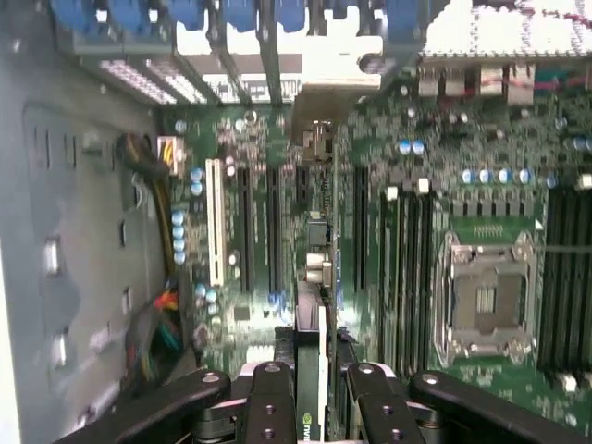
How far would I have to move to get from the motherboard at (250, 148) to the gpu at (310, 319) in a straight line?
15.8 cm
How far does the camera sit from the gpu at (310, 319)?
13.2 cm
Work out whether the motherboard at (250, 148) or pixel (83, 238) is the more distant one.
The motherboard at (250, 148)
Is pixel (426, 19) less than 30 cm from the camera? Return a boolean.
True
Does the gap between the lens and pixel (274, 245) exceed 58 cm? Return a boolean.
False
